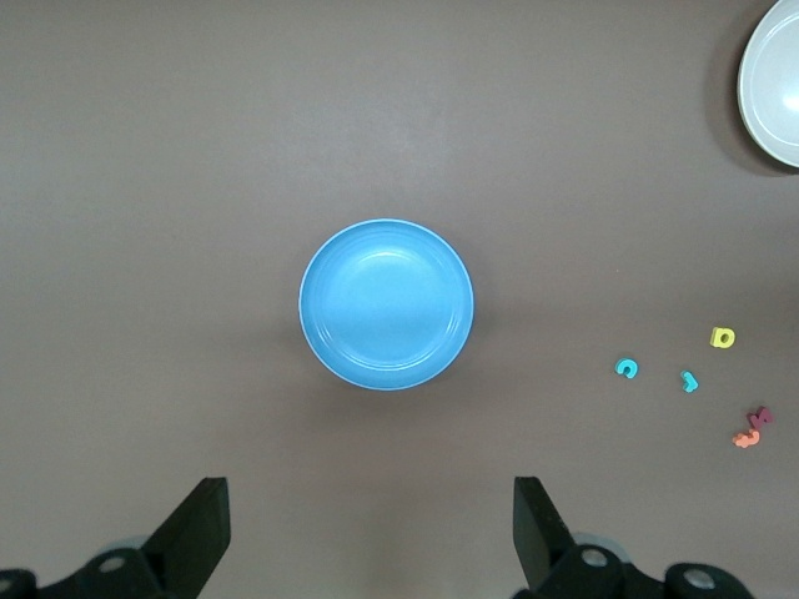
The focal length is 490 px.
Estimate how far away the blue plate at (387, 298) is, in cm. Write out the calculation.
Physical span ≈ 19.7 cm
Edge pixels: (300, 305), (473, 305)
Apparent span = 473 - 300 = 173 px
Depth = focal length · physical span / apparent span = 490 · 19.7 / 173 = 55.8 cm
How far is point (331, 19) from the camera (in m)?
0.516
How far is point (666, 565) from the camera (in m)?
0.644
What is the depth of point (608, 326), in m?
0.584
